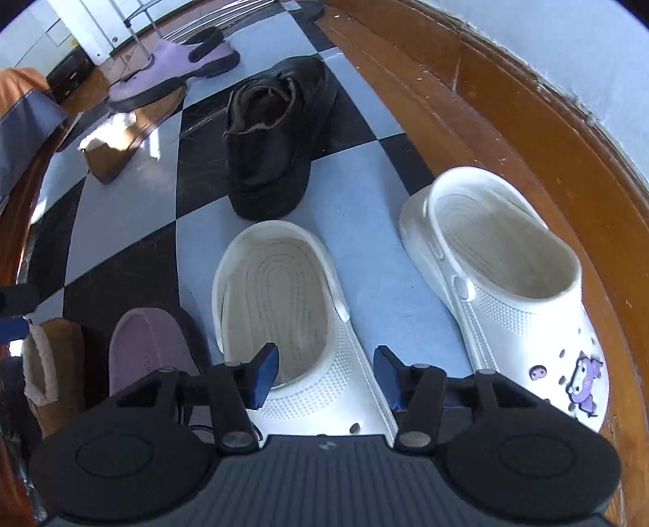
Q1. The surface at (x=307, y=95) or the surface at (x=138, y=248), which one's closer?
A1. The surface at (x=307, y=95).

Q2. Let me know whether the surface at (x=224, y=121) is farther from the camera than 8.1 inches. Answer yes or no.
A2. Yes.

Q3. What's the depth to the surface at (x=279, y=43)? Roughly is fine.
A3. Roughly 18 inches.

Q4. How far away from the viewer does the surface at (x=452, y=120) sit? Roughly is fine.
A4. Roughly 12 inches.

Q5. Quick check: how far is the surface at (x=279, y=43) from the surface at (x=400, y=198)? Roughly is fine.
A5. Roughly 18 inches.

Q6. How far from the camera would you say the surface at (x=301, y=131) is? Roughly is fine.
A6. Roughly 12 inches.

Q7. How far away does the surface at (x=400, y=198) sit from the point where this was shot? Roughly is fine.
A7. Roughly 11 inches.

